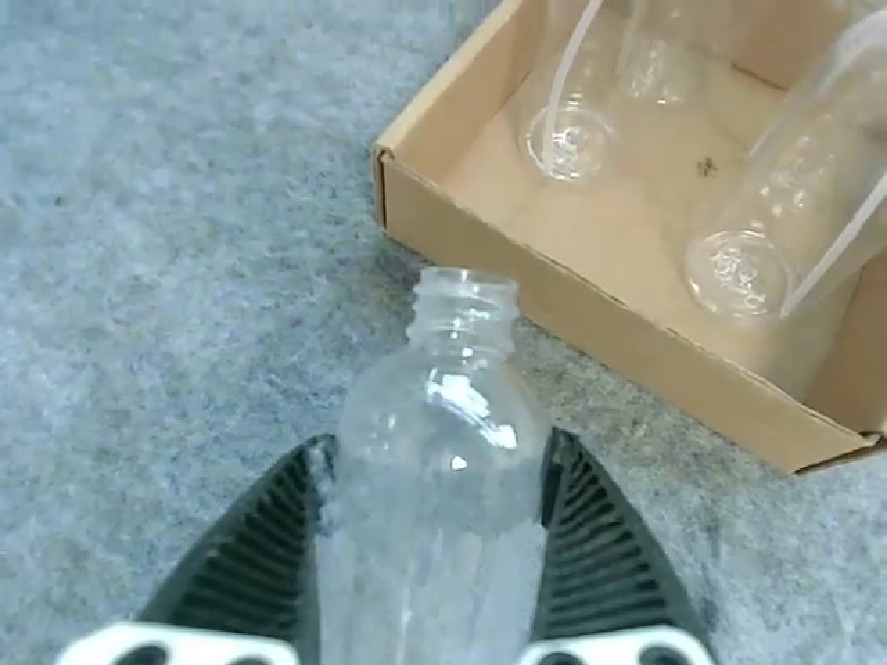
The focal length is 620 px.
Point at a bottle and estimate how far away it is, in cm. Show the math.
Pixel: (441, 426)
Edge pixels: (336, 465), (541, 468)
Size in the image = sqrt((541 - 336)**2 + (468 - 465)**2) = 205 px
Physical size ~ 3.9 cm
Distance from the camera = focal length * physical size / size in the image = 620 * 3.9 / 205 = 11.8 cm
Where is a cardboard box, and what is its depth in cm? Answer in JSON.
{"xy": [602, 245], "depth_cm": 21.2}
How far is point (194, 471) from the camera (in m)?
0.173
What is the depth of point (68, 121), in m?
0.217
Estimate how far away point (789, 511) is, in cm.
18.1
